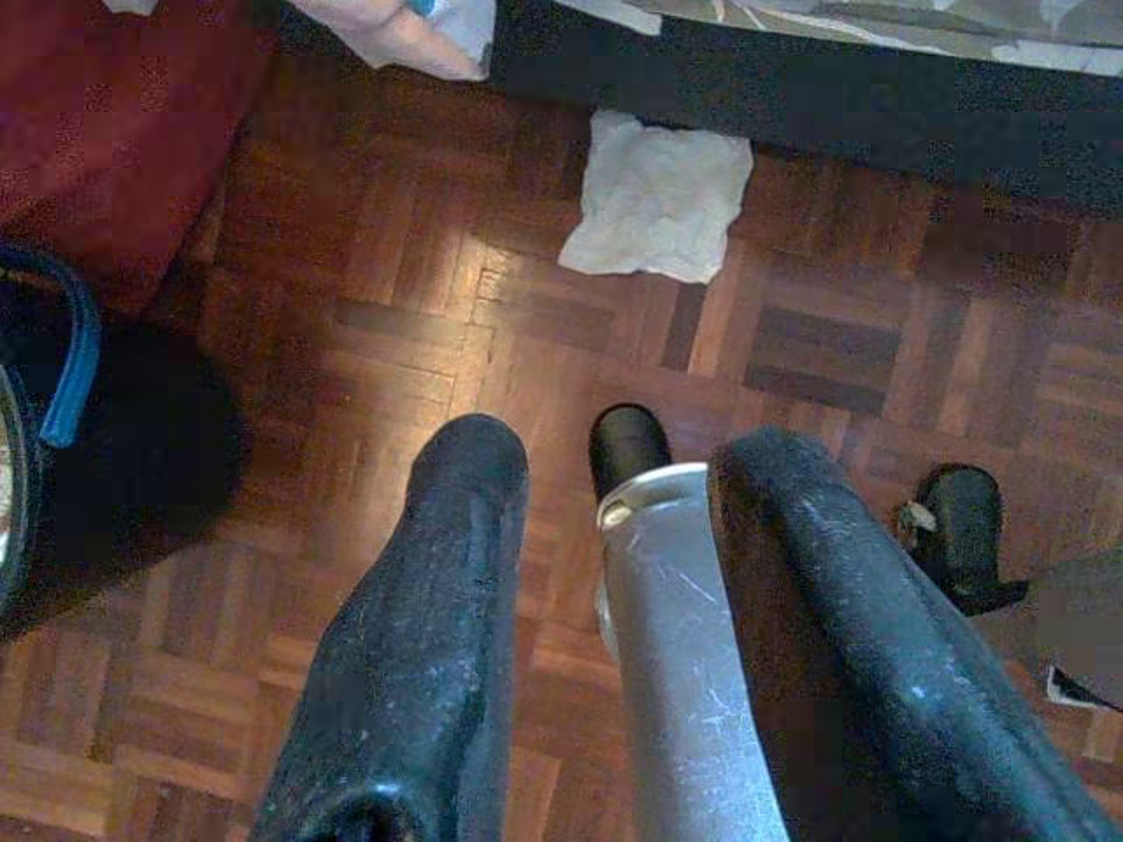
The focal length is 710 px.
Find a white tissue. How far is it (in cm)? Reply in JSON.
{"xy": [660, 200], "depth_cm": 63.9}
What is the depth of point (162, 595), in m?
0.720
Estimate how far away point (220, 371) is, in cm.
67.7
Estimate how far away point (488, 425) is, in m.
0.096
